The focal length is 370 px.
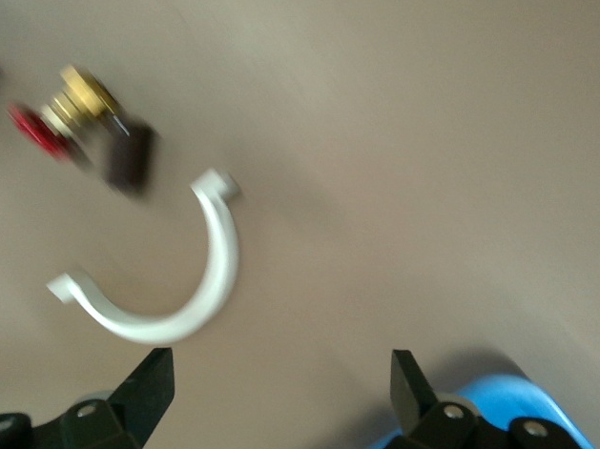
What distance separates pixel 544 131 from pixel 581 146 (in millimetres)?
27

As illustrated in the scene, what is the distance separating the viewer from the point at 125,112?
337mm

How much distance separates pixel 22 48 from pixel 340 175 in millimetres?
326

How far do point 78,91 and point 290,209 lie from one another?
0.208 metres

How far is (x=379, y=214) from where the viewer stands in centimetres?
29.5

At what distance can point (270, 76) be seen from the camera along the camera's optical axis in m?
0.305

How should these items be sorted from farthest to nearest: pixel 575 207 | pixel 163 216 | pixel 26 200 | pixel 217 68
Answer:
pixel 26 200 → pixel 163 216 → pixel 217 68 → pixel 575 207

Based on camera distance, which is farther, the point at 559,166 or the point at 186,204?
the point at 186,204

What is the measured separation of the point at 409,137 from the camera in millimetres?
285

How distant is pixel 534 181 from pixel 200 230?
0.271 m

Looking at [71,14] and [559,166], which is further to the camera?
[71,14]

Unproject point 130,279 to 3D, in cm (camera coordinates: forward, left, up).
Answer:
(34.9, 16.0, -5.2)

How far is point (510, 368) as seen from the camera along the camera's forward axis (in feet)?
0.926

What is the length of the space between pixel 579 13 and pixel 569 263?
6.91 inches

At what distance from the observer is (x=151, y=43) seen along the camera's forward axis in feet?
1.070

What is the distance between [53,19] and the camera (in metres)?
0.345

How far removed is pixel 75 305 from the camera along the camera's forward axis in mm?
365

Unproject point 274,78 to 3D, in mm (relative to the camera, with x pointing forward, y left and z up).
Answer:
(304, 21, 120)

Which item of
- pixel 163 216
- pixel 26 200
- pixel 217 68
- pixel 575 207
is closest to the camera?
pixel 575 207

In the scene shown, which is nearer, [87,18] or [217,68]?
[217,68]

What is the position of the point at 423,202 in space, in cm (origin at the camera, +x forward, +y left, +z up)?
(28.7, -9.6, 1.7)

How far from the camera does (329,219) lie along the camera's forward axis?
0.996 feet

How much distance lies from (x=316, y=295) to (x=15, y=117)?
292 millimetres
